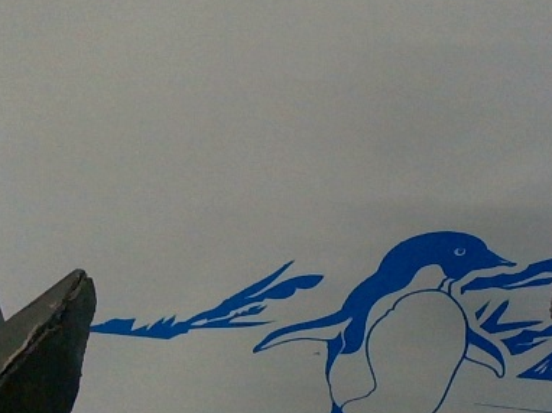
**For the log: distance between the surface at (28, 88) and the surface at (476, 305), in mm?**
204 mm

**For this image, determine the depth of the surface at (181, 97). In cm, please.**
21.4 cm

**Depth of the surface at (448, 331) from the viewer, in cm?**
25.3 cm

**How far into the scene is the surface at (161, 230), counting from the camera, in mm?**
246 mm

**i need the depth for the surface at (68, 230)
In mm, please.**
252 mm

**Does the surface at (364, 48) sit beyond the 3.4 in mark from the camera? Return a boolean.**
True

